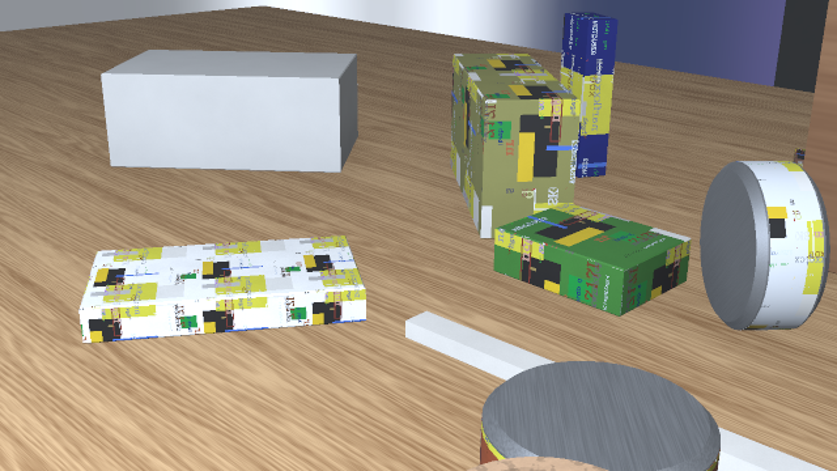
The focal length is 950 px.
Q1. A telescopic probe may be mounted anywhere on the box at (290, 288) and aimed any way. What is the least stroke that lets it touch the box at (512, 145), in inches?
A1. 4

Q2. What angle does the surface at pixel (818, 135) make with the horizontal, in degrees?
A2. 90

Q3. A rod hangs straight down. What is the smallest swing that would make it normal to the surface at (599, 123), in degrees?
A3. 90

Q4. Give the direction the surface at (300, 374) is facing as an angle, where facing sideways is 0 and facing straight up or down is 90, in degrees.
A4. 90

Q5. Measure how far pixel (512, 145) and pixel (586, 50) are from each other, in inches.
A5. 6

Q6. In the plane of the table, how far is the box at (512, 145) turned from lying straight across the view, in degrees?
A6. 85

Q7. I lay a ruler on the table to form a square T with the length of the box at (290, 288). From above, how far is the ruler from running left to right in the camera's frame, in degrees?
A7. 78

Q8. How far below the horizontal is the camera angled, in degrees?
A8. 21

